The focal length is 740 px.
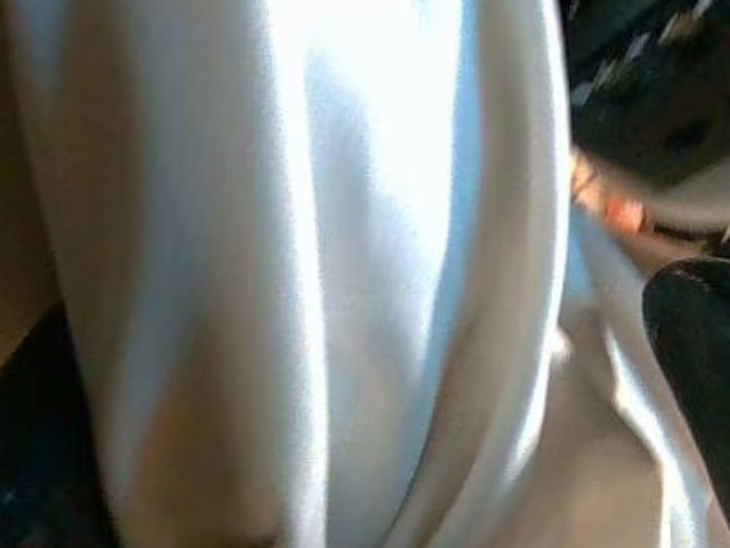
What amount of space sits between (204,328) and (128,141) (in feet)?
0.05

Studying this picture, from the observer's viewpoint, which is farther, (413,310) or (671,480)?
(671,480)

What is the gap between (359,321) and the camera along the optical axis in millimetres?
69

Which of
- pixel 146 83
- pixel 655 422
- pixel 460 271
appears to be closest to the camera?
pixel 146 83

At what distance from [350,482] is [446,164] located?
32mm

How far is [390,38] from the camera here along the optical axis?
64 mm

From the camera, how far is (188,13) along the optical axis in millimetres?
55

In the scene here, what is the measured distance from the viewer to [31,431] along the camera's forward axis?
2.51 inches

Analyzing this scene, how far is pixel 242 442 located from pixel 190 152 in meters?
0.03

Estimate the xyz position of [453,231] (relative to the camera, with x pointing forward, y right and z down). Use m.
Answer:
(0.074, 0.009, -0.004)

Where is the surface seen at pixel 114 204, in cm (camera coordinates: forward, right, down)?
(5.9, -2.0, -0.6)

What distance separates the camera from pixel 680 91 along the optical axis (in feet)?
0.33

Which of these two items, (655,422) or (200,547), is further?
(655,422)

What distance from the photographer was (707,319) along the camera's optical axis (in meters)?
0.09

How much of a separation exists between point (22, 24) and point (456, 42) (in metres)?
0.04

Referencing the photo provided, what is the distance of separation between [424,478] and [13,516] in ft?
0.13

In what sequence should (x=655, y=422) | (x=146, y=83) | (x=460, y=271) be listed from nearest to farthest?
(x=146, y=83) → (x=460, y=271) → (x=655, y=422)

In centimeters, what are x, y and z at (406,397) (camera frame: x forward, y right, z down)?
(7.4, 0.4, 1.2)

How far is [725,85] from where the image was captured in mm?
98

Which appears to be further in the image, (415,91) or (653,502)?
(653,502)

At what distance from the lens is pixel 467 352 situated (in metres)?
0.08

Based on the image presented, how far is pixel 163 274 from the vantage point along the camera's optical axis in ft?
0.20
